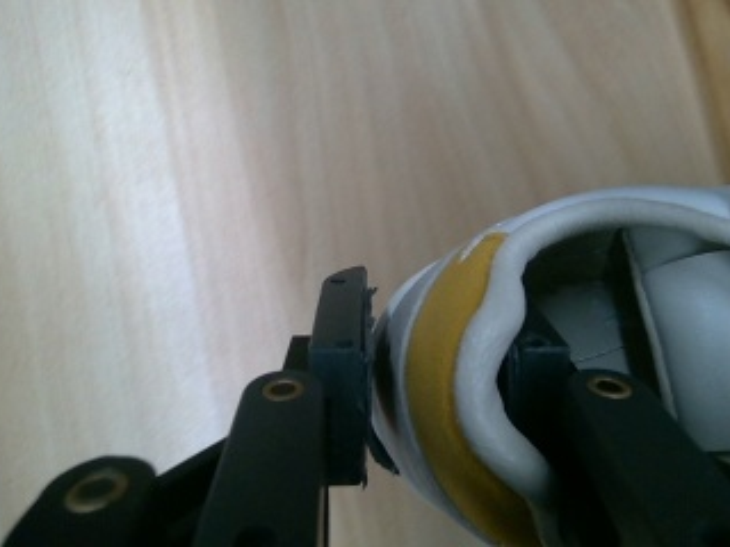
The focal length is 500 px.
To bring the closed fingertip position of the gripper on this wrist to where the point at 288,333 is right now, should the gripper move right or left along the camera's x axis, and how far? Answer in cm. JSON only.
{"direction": "left", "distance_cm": 4.0}

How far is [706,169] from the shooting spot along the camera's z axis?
0.203 meters

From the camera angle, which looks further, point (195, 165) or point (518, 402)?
point (195, 165)

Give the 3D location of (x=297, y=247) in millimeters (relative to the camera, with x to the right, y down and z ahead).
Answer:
(-26, -10, 192)

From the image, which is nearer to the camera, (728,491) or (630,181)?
(728,491)

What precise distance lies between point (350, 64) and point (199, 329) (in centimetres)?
12.0

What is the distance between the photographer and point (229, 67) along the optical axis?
0.197 m

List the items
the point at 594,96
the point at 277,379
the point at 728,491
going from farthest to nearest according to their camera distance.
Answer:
the point at 594,96, the point at 277,379, the point at 728,491

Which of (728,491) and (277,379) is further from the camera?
(277,379)

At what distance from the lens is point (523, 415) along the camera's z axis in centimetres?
7.7

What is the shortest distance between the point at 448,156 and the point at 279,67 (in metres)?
0.076

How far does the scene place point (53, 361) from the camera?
0.184 metres

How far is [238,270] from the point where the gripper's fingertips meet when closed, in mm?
99

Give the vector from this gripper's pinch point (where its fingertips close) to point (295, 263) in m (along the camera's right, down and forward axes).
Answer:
(-0.038, -0.012, 0.079)

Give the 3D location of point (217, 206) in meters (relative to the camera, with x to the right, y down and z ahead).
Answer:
(-0.057, -0.026, 0.192)

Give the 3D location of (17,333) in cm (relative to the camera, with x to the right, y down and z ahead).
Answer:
(-12.9, 2.2, 18.4)

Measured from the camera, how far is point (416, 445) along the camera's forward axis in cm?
7.9

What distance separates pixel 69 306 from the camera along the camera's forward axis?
18.6 centimetres

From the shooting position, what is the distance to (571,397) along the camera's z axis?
0.068m

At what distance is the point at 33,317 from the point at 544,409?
0.187 metres

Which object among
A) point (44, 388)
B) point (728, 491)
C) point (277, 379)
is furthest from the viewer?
point (44, 388)

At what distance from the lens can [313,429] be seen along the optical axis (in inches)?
2.51

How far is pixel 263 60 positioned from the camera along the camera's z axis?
198 mm

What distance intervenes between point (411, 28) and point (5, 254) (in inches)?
7.11

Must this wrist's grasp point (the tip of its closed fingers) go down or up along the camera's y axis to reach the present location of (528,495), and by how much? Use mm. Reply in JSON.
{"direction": "down", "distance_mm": 22}

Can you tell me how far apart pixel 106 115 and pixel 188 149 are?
1.36 inches
